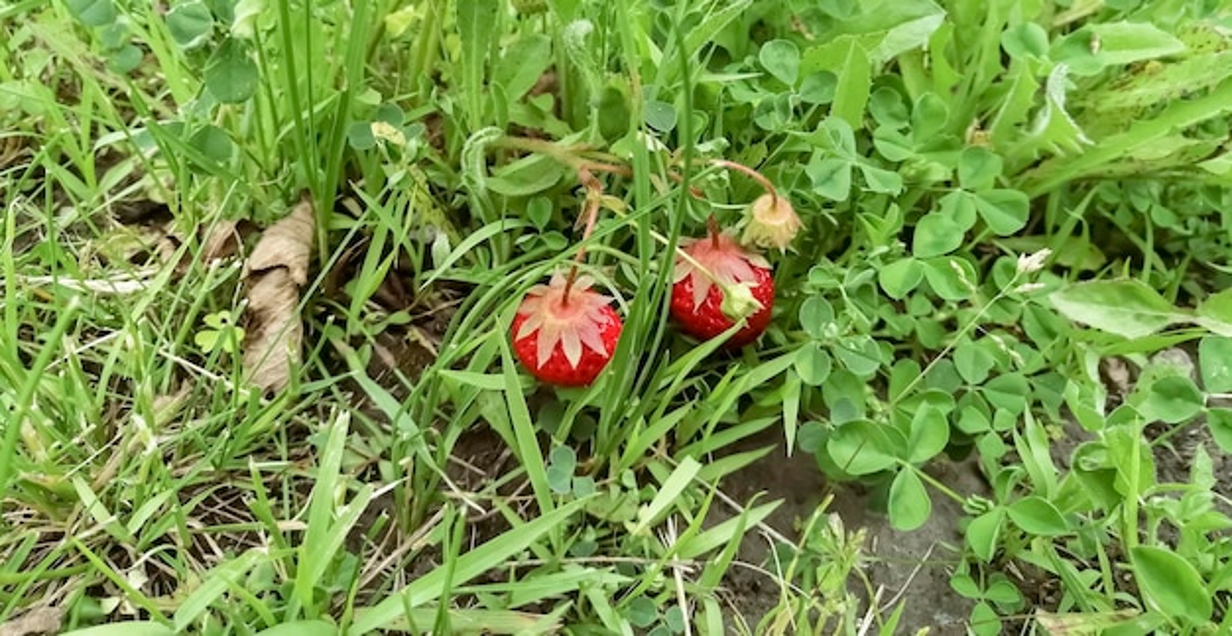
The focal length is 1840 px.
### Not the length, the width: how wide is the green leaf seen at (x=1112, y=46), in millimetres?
10 mm

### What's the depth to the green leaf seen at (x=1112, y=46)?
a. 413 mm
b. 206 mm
a.

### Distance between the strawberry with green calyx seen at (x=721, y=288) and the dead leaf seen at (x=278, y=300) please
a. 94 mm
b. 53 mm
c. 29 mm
a.

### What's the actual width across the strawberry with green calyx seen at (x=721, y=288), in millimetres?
22 mm

